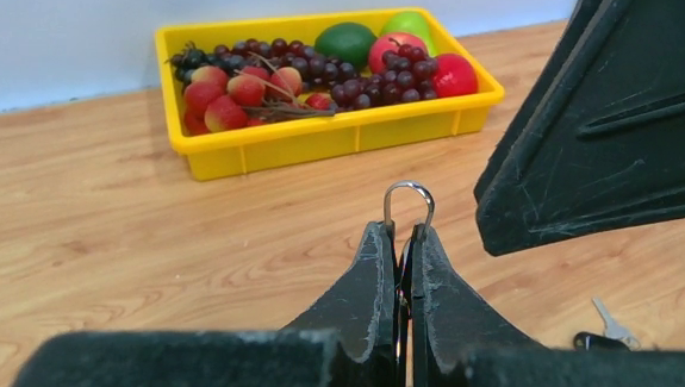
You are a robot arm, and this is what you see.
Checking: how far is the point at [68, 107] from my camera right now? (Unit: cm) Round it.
Approx. 64 cm.
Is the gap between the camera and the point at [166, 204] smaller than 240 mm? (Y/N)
N.
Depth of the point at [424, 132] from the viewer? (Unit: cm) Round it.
Approx. 60 cm.
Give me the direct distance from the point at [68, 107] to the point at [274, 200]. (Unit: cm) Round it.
Approx. 29 cm.
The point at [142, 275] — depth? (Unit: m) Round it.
Approx. 0.47 m.
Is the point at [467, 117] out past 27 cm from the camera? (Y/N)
Y.
